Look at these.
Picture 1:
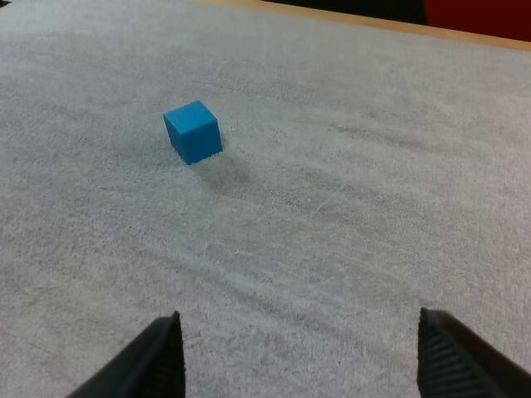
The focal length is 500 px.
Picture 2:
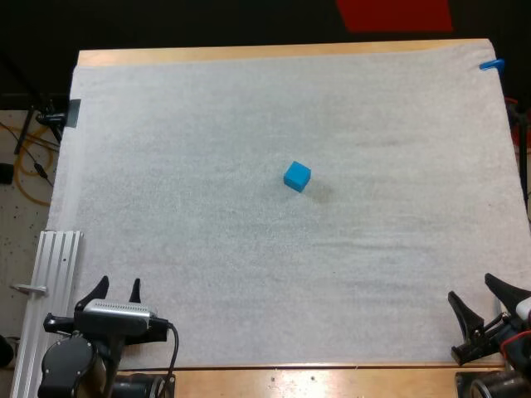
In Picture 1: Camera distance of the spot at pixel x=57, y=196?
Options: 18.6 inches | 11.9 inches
18.6 inches

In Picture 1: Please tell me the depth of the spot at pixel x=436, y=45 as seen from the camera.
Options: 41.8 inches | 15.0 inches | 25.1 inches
25.1 inches

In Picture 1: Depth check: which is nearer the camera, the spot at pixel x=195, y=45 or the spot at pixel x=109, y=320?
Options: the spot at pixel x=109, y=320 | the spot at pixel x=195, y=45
the spot at pixel x=109, y=320

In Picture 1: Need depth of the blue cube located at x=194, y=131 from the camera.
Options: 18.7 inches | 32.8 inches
18.7 inches

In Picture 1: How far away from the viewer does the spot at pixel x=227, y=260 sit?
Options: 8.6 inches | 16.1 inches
16.1 inches

